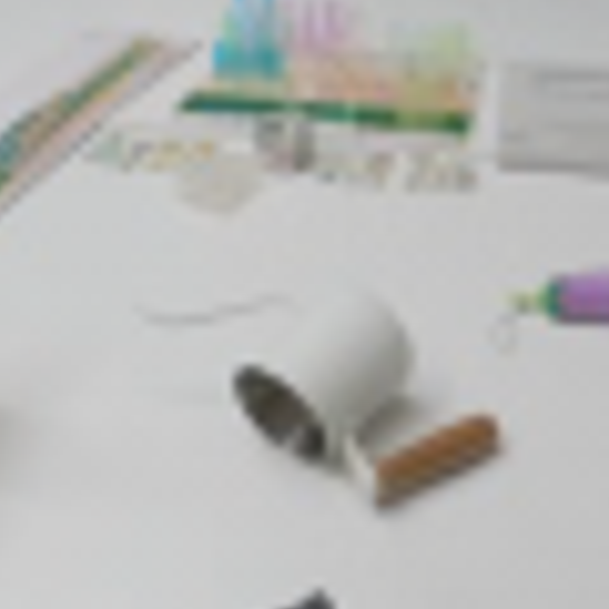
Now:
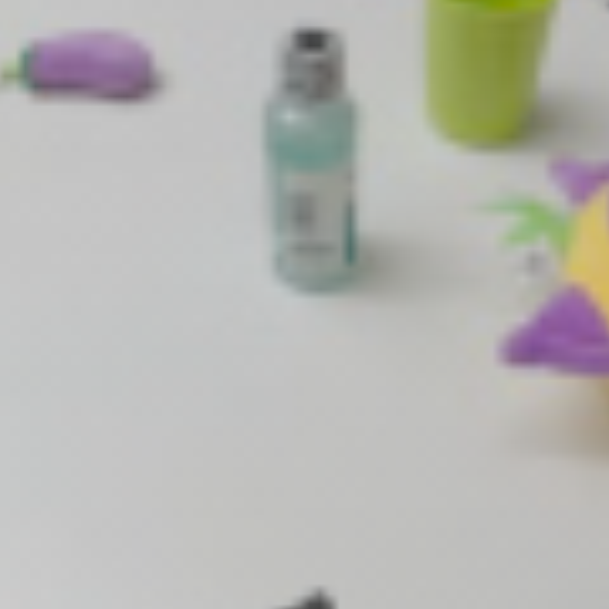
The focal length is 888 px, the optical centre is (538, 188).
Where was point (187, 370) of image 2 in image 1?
out of view
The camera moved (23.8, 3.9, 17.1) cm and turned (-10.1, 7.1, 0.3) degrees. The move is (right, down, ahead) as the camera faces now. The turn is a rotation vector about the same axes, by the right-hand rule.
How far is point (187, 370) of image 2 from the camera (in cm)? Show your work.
Match in image 1: out of view, so can't triangulate
Depth by eye: about 34.9 cm
